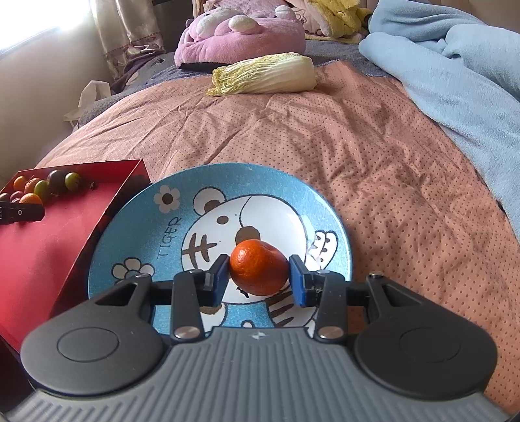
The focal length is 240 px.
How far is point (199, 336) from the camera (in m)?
0.055
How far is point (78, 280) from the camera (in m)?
0.150
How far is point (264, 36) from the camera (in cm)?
45.7
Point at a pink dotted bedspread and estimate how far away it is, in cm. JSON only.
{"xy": [421, 218], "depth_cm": 18.2}
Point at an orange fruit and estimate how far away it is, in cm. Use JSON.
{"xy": [259, 268], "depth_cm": 12.7}
